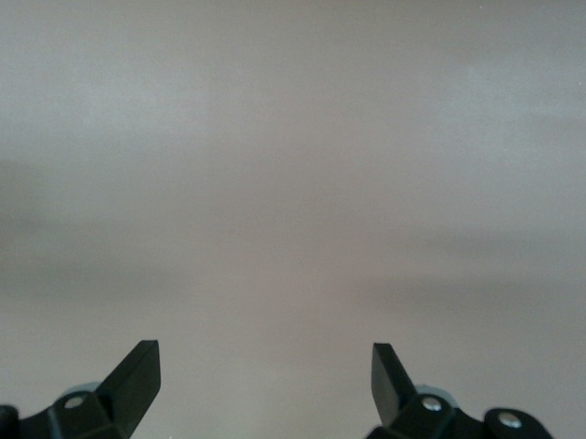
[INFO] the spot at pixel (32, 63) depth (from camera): 50.6 centimeters.
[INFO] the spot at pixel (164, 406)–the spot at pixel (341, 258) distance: 37.8 centimeters.
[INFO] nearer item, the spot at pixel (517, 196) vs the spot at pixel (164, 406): The spot at pixel (517, 196).
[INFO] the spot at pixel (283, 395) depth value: 56.9 centimeters.
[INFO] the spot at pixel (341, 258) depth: 52.8 centimeters.
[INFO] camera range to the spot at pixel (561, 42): 46.7 centimeters.
